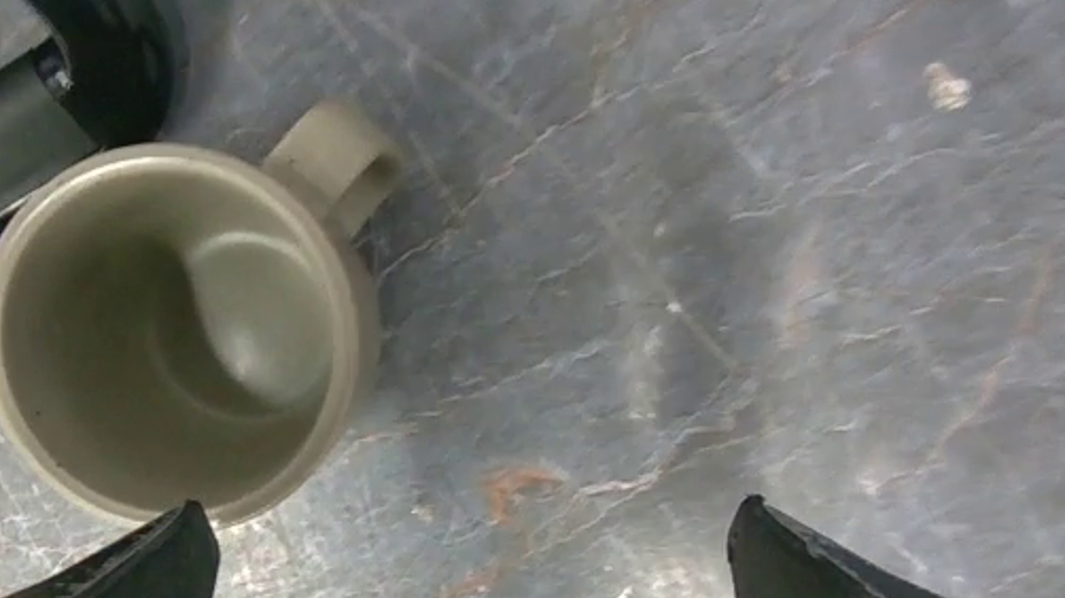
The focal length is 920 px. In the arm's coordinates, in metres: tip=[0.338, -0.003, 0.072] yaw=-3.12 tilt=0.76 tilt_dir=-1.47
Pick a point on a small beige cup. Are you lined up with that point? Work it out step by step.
Small beige cup: pixel (177, 297)
Where the gripper would land, going straight down: (493, 461)
Offset right in the picture ≈ -0.068 m
Offset up in the picture ≈ 0.036 m
Picture right, in the arm's axes = (cos(yaw), sin(yaw)) = (cos(-3.12), sin(-3.12)) = (-1.000, -0.022)
Picture up, in the arm's axes = (-sin(yaw), cos(yaw)) = (0.022, -1.000)
Move = offset right * picture right + offset up * picture up = -0.068 * (-1.000, -0.022) + 0.036 * (0.022, -1.000) = (0.069, -0.035) m
Target = tip + move = (0.338, -0.003) + (0.069, -0.035) = (0.407, -0.038) m
Distance to move = sqrt(0.069^2 + (-0.035)^2) = 0.077 m
Lined up (within 0.02 m)? 0.077 >= 0.02, so no
